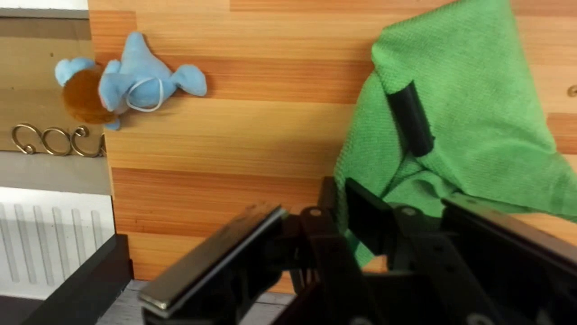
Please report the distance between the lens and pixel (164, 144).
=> about 26.9 centimeters
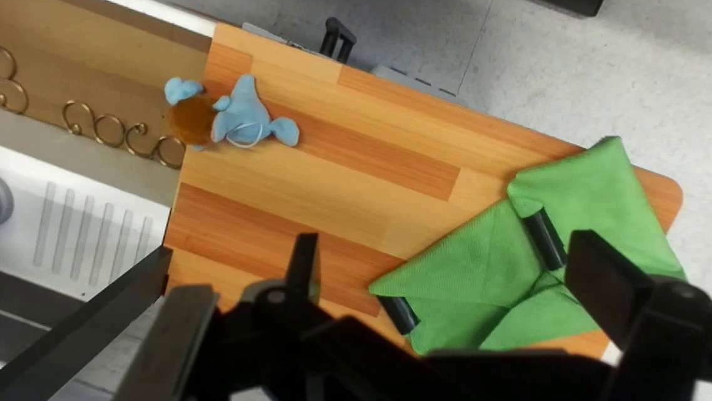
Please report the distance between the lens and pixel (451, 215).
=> about 37.9 centimeters
